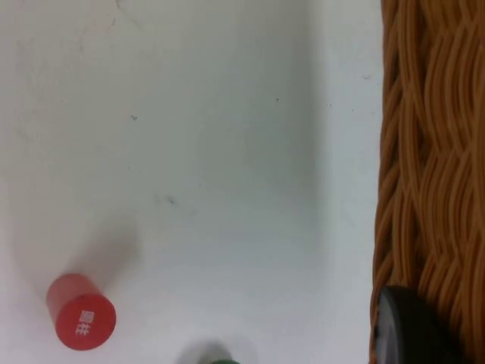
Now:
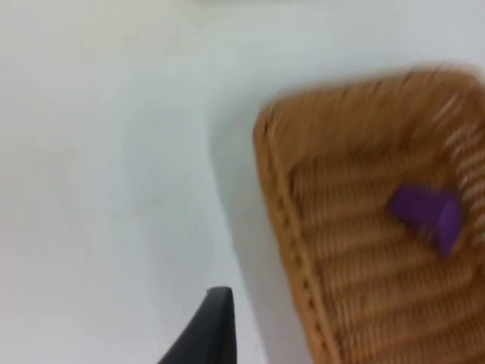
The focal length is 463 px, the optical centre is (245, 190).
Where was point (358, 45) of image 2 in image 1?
out of view
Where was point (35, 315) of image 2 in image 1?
out of view
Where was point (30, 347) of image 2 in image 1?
out of view
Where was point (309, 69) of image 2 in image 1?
out of view
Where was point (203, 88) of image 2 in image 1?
out of view
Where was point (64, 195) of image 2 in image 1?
out of view
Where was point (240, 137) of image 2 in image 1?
out of view
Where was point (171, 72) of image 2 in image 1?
out of view
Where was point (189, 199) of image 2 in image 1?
out of view
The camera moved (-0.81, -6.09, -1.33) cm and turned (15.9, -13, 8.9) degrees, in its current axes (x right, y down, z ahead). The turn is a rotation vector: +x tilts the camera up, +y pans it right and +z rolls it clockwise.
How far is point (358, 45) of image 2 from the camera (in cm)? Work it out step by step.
Match in image 1: out of view, so can't triangulate
Depth ≈ 42.5 cm
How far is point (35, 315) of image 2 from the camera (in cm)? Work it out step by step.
Match in image 1: out of view, so can't triangulate
Depth ≈ 30.4 cm
